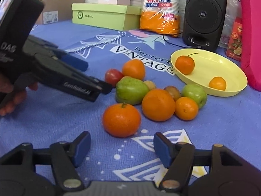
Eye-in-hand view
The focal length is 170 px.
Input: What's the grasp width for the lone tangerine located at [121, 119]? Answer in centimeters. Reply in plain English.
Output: About 4.1 cm across.
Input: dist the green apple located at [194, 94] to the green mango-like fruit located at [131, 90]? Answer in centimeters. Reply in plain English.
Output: About 9.3 cm.
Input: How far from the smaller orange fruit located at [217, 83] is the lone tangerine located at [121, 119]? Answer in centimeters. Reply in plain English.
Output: They're about 20.3 cm apart.
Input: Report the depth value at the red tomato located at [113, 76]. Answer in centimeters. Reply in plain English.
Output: About 26.8 cm.
